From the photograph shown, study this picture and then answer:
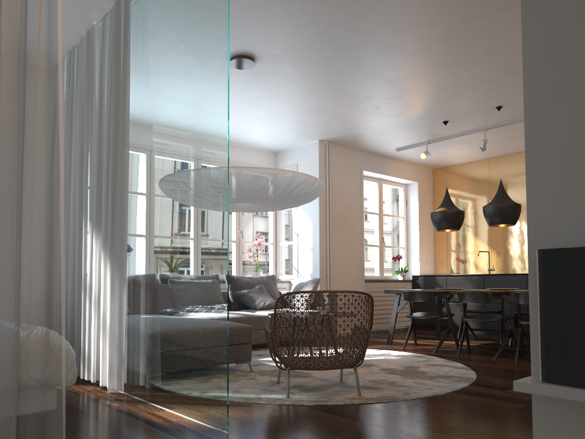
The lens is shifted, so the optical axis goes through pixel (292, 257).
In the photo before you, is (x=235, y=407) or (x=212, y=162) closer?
(x=212, y=162)

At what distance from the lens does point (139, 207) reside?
11.3ft

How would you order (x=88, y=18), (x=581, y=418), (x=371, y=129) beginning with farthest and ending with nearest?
(x=371, y=129), (x=88, y=18), (x=581, y=418)

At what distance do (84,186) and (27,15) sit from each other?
1.99m

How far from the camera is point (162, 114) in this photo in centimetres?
323

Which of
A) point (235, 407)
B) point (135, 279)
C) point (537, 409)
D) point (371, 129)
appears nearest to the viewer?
point (537, 409)

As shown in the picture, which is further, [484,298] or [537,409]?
[484,298]

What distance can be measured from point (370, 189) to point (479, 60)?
50070 mm

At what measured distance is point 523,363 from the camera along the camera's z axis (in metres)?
4.78

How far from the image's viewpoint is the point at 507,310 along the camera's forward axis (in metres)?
5.09

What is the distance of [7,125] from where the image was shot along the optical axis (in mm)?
1949

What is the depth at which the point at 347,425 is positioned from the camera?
8.90 feet

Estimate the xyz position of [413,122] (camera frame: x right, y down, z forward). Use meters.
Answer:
(1.54, -1.71, 6.40)

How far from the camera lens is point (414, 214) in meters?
8.73

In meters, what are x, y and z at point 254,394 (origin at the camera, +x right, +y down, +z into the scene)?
(-0.26, 0.93, 3.43)

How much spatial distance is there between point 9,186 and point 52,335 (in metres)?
0.61

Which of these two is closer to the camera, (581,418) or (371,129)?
(581,418)

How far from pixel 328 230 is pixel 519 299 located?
300cm

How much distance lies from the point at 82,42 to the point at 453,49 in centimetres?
313

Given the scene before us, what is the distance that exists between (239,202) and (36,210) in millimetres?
2305

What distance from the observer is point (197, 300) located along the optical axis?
112 inches

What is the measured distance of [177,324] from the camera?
118 inches

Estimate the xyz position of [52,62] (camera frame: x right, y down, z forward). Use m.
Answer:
(-1.01, -0.82, 2.12)
